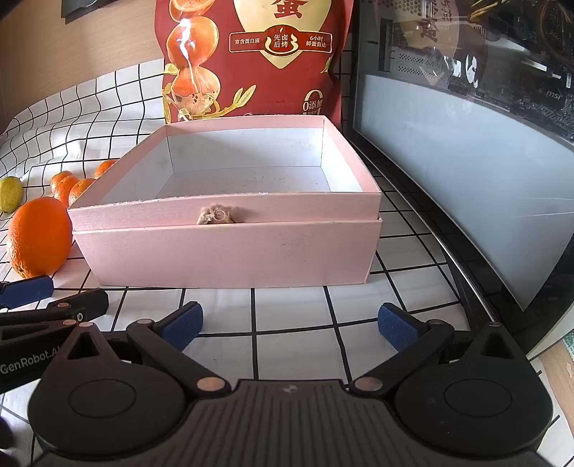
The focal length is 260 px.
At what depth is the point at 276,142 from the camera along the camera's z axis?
30.2cm

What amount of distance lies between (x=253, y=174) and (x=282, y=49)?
6.10 inches

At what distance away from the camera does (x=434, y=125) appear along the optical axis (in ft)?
0.579

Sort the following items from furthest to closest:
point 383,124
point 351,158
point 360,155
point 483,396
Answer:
point 360,155, point 383,124, point 351,158, point 483,396

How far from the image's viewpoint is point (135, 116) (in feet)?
1.205

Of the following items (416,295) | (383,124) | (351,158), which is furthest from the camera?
(383,124)

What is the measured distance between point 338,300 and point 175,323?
0.104m

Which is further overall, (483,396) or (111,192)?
(111,192)

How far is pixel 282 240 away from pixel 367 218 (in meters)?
0.049

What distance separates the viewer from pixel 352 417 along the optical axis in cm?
4.4

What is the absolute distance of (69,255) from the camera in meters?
0.193

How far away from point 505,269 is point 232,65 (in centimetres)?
32.6

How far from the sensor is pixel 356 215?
0.467 ft

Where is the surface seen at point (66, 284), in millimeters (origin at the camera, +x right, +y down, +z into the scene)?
(-190, 36, 166)

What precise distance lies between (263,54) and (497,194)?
0.274 meters

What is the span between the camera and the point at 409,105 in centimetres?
20.8

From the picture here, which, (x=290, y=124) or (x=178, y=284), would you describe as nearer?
(x=178, y=284)

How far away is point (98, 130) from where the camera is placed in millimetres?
329

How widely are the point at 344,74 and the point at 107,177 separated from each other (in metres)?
0.305

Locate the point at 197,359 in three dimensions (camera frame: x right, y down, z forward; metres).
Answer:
(-0.051, 0.065, 0.131)

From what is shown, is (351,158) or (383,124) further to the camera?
(383,124)

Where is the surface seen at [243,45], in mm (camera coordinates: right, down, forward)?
(-53, -226, 245)

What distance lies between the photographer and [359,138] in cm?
32.6
